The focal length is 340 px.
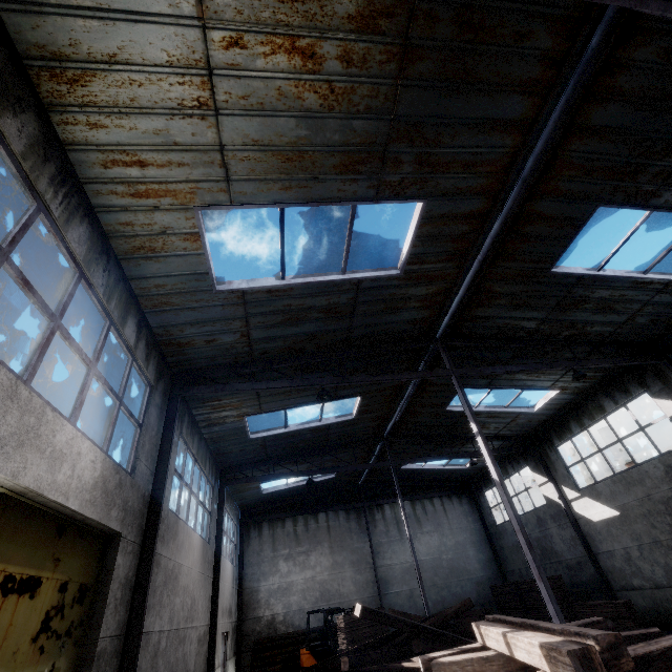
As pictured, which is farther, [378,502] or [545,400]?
[378,502]

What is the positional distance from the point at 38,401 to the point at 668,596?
1917 centimetres

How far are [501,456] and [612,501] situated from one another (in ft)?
22.0

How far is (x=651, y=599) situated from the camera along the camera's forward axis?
12.4 metres

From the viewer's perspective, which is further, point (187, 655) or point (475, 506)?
point (475, 506)

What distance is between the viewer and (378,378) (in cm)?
974

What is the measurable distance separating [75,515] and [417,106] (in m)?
8.05

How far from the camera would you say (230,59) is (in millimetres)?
4438

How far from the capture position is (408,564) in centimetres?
2067

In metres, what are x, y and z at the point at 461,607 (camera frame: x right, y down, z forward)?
(3.77, 8.16, 10.10)

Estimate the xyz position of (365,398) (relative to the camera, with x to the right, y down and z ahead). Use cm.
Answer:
(119, 248, 1331)

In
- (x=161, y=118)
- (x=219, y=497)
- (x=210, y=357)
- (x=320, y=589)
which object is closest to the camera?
(x=161, y=118)

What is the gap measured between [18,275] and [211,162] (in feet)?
9.99

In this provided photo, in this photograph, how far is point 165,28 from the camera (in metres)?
4.07

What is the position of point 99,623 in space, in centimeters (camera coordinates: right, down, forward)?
(-361, 438, 512)

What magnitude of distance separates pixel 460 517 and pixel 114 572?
74.0 feet

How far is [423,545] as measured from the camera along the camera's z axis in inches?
843

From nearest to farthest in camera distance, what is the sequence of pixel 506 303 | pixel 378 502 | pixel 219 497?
pixel 506 303 → pixel 219 497 → pixel 378 502

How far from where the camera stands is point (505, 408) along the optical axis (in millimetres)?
15523

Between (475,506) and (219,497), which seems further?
(475,506)

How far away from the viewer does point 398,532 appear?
2172 centimetres

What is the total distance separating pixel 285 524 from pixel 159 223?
68.3 feet

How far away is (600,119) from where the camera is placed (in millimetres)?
6238
